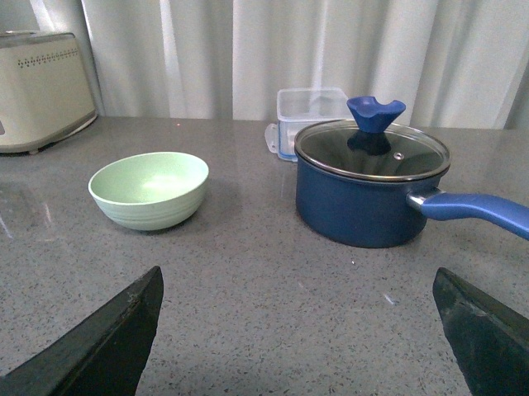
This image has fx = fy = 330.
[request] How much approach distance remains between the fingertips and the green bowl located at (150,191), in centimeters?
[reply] 30.6
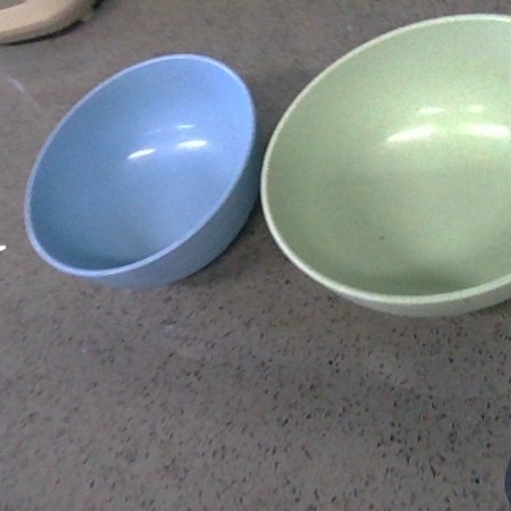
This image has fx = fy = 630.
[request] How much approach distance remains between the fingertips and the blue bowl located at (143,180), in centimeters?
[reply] 28.5
